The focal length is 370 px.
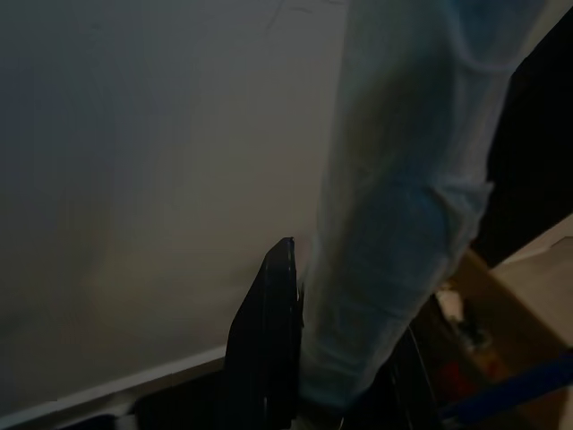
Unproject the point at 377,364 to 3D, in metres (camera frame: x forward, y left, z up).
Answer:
(0.062, -0.015, -0.026)

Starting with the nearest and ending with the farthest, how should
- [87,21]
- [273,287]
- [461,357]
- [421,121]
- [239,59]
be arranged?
[421,121]
[273,287]
[87,21]
[239,59]
[461,357]

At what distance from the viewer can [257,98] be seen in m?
0.287

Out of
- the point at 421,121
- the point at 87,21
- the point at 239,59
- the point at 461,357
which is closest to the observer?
the point at 421,121

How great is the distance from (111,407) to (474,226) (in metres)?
0.662

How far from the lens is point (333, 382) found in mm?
63

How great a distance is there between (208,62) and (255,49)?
0.116ft

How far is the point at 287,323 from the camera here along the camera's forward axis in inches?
2.76

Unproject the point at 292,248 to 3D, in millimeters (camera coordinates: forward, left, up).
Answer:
(91, -1, -9)

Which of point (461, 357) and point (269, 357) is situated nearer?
point (269, 357)

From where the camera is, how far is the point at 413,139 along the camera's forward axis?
0.049m

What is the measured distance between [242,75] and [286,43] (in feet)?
0.132

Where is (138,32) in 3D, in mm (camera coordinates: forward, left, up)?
(215, 87, 106)

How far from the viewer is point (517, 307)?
0.884 meters

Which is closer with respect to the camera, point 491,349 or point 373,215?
point 373,215

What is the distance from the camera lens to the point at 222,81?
263mm

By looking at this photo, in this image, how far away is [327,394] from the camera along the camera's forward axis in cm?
6.5

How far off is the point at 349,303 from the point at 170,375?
62.8 cm

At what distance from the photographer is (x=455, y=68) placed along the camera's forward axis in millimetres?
44

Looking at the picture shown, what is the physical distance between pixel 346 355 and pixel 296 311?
0.049ft

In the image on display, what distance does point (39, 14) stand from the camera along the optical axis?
0.188 meters

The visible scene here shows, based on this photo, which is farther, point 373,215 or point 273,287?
point 273,287

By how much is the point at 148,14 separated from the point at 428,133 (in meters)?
0.217
